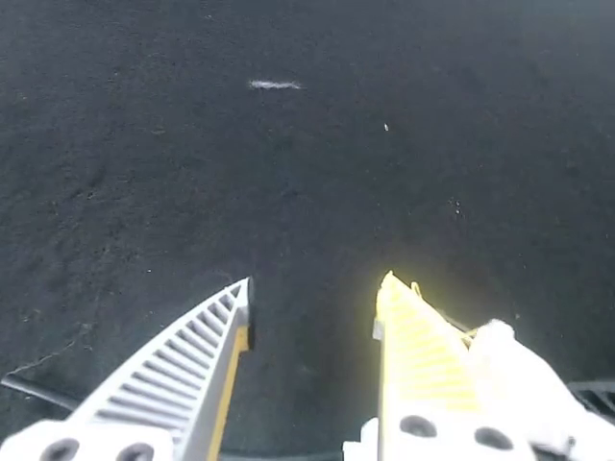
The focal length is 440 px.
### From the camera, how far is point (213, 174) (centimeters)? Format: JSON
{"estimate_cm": 24.4}

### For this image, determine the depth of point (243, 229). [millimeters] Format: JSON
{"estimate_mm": 226}

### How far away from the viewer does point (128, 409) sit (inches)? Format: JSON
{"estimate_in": 3.0}

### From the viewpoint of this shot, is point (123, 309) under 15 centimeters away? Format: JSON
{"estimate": false}

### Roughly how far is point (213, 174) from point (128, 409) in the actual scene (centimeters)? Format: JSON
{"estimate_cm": 18.0}

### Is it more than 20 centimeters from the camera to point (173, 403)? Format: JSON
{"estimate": false}

